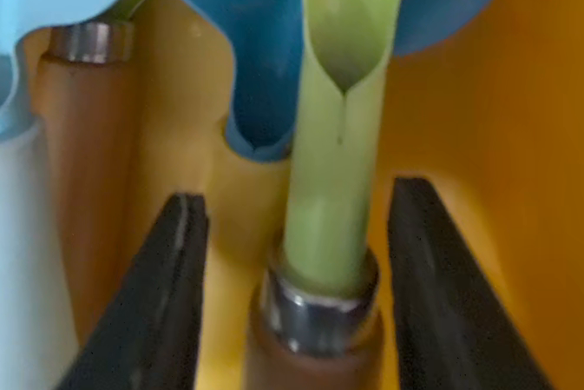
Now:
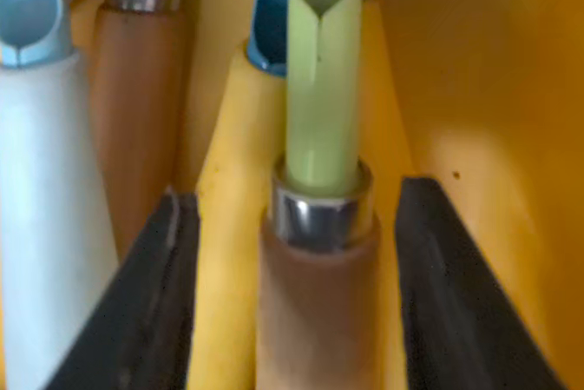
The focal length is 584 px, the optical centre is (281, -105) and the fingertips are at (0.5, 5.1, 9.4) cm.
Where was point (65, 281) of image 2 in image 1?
out of view
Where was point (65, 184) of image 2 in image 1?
[17, 279]
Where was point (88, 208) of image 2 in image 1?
[43, 304]
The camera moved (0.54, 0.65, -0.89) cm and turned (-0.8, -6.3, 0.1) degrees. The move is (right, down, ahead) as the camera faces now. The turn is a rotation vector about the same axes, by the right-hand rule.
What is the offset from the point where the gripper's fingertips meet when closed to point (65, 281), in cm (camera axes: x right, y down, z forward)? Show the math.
Match in image 1: out of view, so can't triangulate
Depth ≈ 10.8 cm
Right of the camera ≈ -4.0 cm
Down from the camera ≈ 6.7 cm
From the fingertips = (right, down, depth) - fingertips = (-4.0, 6.7, 10.8) - (0.5, 5.1, 9.4) = (-4.5, 1.6, 1.4) cm
Would the fingertips close on that exact spot? no
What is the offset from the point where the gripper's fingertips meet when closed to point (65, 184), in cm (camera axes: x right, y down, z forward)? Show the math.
Match in image 1: (17, 279)
Lens distortion: small
With the camera's turn undone = (17, 279) rotated by (0.8, 6.3, -0.1) degrees = (93, 252)
Disparity in y = 252 - 184 = 68 px
Pixels from centre = 252 - (-105) = 357 px
Depth = (focal length × move down - pixels from centre × move ahead) / disparity = (584 × 0.65 - 357 × (-0.89)) / 68 = (379.6 - (-317.73)) / 68 = 697.33 / 68 = 10.3 cm
Right of the camera ≈ -3.8 cm
Down from the camera ≈ 4.8 cm
From the fingertips = (right, down, depth) - fingertips = (-3.8, 4.8, 10.3) - (0.5, 5.1, 9.4) = (-4.3, -0.3, 0.9) cm
Would the fingertips close on that exact spot? maybe
